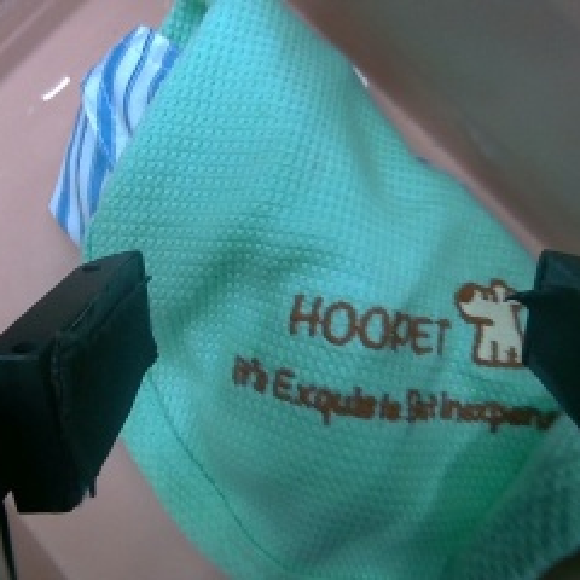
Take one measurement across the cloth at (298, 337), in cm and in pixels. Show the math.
Actual size ≈ 12.3 cm
Edge pixels: (126, 439), (495, 222)
Size in the image = √((495 − 126)² + (439 − 222)²) = 428 px
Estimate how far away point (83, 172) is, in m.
0.154
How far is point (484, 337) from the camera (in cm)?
13.8
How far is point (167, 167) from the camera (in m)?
0.139
